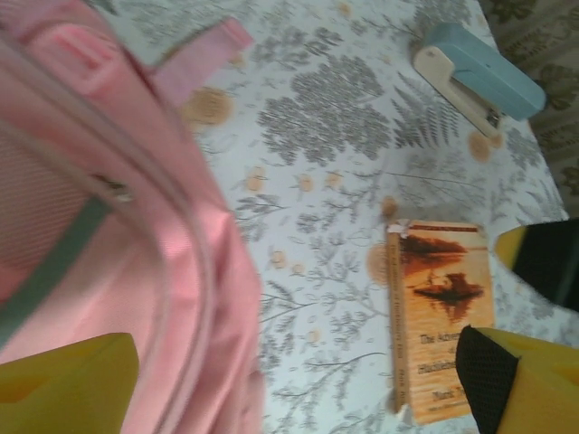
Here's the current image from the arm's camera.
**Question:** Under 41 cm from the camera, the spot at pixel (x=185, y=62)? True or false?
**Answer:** True.

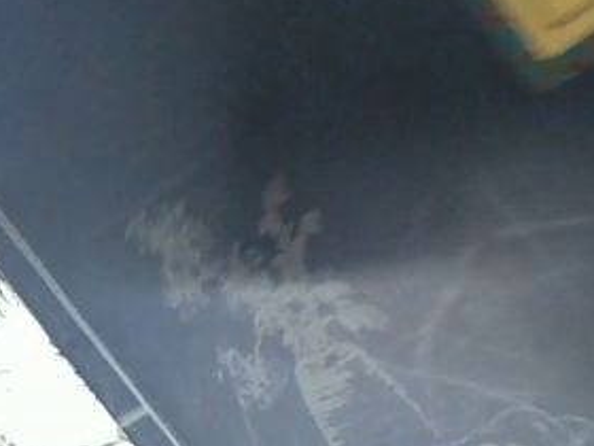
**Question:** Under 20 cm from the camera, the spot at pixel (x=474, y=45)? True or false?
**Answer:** True.

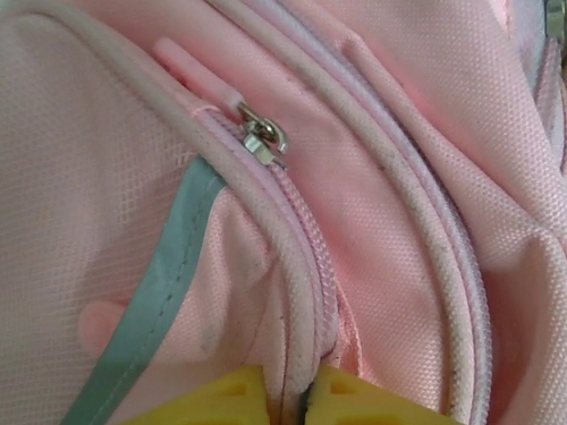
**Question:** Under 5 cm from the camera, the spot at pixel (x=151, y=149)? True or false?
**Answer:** False.

